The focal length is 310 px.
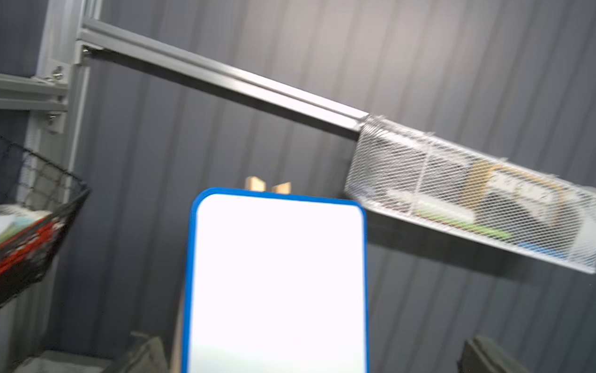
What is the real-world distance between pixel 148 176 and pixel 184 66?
0.170 metres

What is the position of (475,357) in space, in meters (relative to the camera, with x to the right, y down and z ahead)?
(0.050, 0.044, 0.088)

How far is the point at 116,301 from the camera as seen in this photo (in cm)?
54.1

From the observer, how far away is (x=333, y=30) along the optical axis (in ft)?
1.609

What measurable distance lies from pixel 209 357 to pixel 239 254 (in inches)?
3.01

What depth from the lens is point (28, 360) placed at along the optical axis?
0.499 metres

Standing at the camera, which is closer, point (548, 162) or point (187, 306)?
point (187, 306)

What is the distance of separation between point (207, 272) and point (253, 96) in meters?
0.294

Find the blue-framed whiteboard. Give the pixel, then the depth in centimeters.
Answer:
(277, 323), 29.9 centimeters

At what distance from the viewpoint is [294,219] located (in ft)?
1.056

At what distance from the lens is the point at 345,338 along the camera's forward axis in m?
0.351

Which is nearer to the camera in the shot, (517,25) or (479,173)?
(479,173)

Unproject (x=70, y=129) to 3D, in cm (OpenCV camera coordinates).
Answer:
(-33.2, -7.8, 47.0)

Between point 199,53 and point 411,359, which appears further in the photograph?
point 411,359

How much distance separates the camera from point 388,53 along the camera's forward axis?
504mm

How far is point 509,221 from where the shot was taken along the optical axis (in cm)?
44.8

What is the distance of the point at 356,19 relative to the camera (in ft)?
1.608

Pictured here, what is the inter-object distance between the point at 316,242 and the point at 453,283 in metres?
0.395
